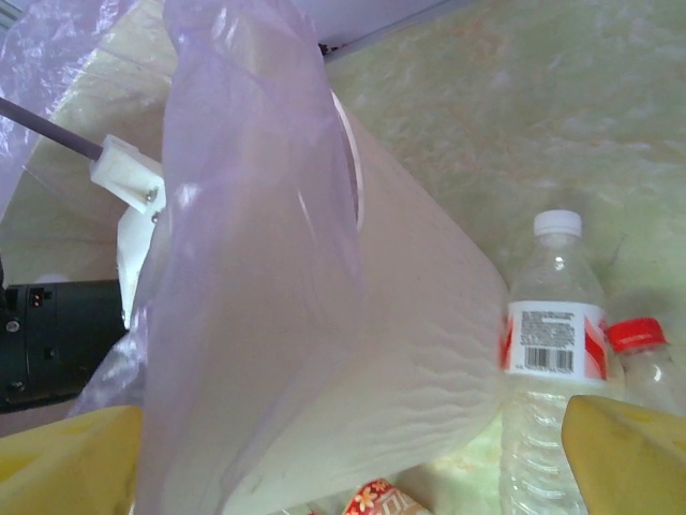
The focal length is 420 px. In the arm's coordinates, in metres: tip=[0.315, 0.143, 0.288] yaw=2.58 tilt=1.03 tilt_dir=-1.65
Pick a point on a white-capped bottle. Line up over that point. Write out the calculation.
White-capped bottle: pixel (553, 348)
Going straight down, the gripper lands at: (590, 434)
Gap right in the image ≈ 0.002 m
Gap up in the image ≈ 0.050 m
Image right, in the arm's axes = (cos(yaw), sin(yaw)) = (cos(2.58), sin(2.58)) = (-0.846, 0.533)
Image up, in the arm's axes = (-sin(yaw), cos(yaw)) = (-0.533, -0.846)
Move = gap right × image right + gap up × image up = 0.002 × (-0.846, 0.533) + 0.050 × (-0.533, -0.846) = (-0.028, -0.041) m
Target = tip + move = (0.315, 0.143) + (-0.028, -0.041) = (0.287, 0.102) m
Distance to move = √((-0.028)² + (-0.041)²) = 0.050 m
Lined up to begin with (within 0.02 m)? 0.050 ≥ 0.02, so no
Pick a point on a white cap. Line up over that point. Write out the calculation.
White cap: pixel (558, 220)
Going straight down, the gripper lands at: (590, 434)
Gap right in the image ≈ 0.020 m (as if seen from straight overhead; perspective puts the point's pixel left of the landing spot)
Gap up in the image ≈ 0.140 m
Image right, in the arm's axes = (cos(yaw), sin(yaw)) = (cos(2.58), sin(2.58)) = (-0.846, 0.533)
Image up, in the arm's axes = (-sin(yaw), cos(yaw)) = (-0.533, -0.846)
Move = gap right × image right + gap up × image up = 0.020 × (-0.846, 0.533) + 0.140 × (-0.533, -0.846) = (-0.092, -0.108) m
Target = tip + move = (0.315, 0.143) + (-0.092, -0.108) = (0.223, 0.035) m
Distance to move = √((-0.092)² + (-0.108)²) = 0.142 m
Lined up to begin with (within 0.02 m)? 0.142 ≥ 0.02, so no
